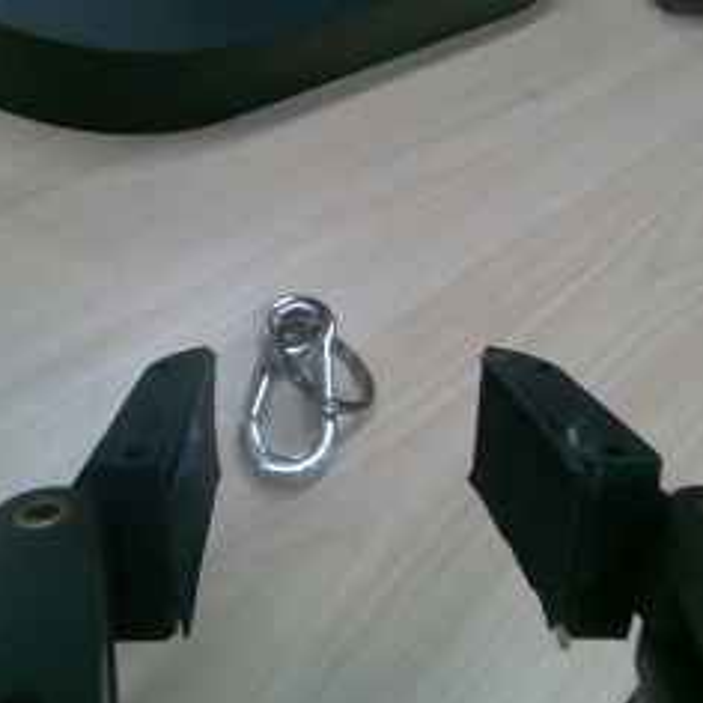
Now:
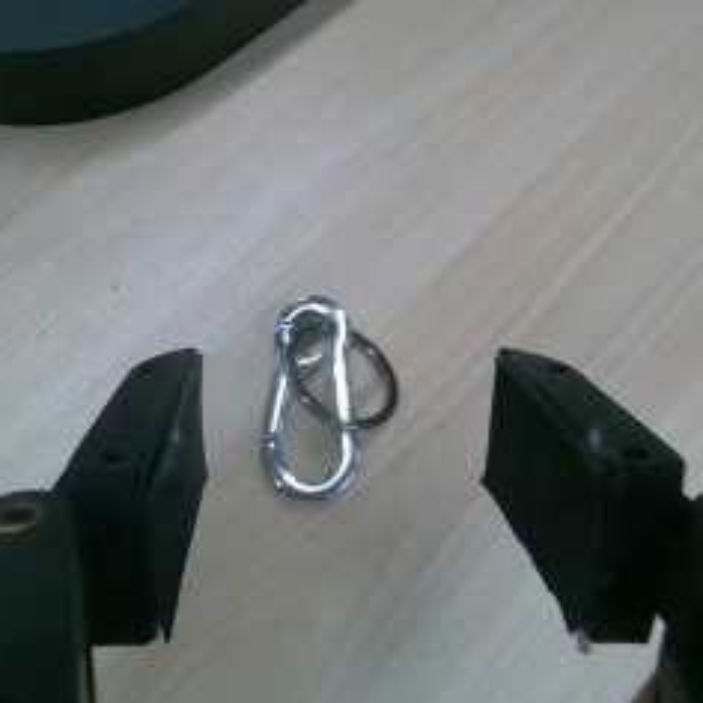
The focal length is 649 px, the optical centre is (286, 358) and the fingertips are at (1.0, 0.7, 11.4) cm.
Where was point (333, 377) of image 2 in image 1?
[319, 364]
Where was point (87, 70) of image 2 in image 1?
[131, 79]
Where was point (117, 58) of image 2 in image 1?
[159, 75]
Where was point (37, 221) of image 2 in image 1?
[59, 201]
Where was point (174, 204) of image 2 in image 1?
[186, 210]
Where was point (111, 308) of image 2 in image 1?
[116, 281]
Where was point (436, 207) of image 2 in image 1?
[416, 252]
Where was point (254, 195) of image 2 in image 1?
[257, 216]
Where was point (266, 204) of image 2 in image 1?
[267, 225]
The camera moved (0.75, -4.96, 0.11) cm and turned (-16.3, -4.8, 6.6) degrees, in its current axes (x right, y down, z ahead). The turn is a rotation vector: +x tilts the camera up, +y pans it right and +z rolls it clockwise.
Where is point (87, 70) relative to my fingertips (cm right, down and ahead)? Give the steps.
In image 1: (131, 79)
Lens distortion: small
With the camera's turn undone = (131, 79) rotated by (16.3, 4.8, -6.6) degrees = (117, -147)
Disparity in y = -147 - 70 = -217 px
Pixels from centre = -147 - 358 = -505 px
Depth = (focal length * move down - pixels from centre * move ahead) / disparity = (649 * (-4.96) - (-505) * 0.11) / (-217) = (-3219.04 - (-55.55)) / (-217) = -3163.49 / (-217) = 14.6 cm
Right of the camera = (x - centre x) * depth / focal length = (87 - 286) * 14.6 / 649 = -4.5 cm
Down from the camera = (y - centre y) * depth / focal length = (70 - 358) * 14.6 / 649 = -6.5 cm
From the fingertips = (right, down, depth) - fingertips = (-4.5, -6.5, 14.6) - (1.0, 0.7, 11.4) = (-5.5, -7.2, 3.2) cm
If I closed now, would that point be between the fingertips? no
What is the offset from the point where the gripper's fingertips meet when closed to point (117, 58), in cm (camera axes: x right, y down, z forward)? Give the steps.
In image 1: (159, 75)
Lens distortion: small
With the camera's turn undone = (159, 75) rotated by (16.3, 4.8, -6.6) degrees = (148, -158)
Disparity in y = -158 - 58 = -216 px
Pixels from centre = -158 - 358 = -516 px
Depth = (focal length * move down - pixels from centre * move ahead) / disparity = (649 * (-4.96) - (-516) * 0.11) / (-216) = (-3219.04 - (-56.76)) / (-216) = -3162.28 / (-216) = 14.6 cm
Right of the camera = (x - centre x) * depth / focal length = (117 - 286) * 14.6 / 649 = -3.8 cm
Down from the camera = (y - centre y) * depth / focal length = (58 - 358) * 14.6 / 649 = -6.7 cm
From the fingertips = (right, down, depth) - fingertips = (-3.8, -6.7, 14.6) - (1.0, 0.7, 11.4) = (-4.8, -7.4, 3.2) cm
If I closed now, would that point be between the fingertips? no
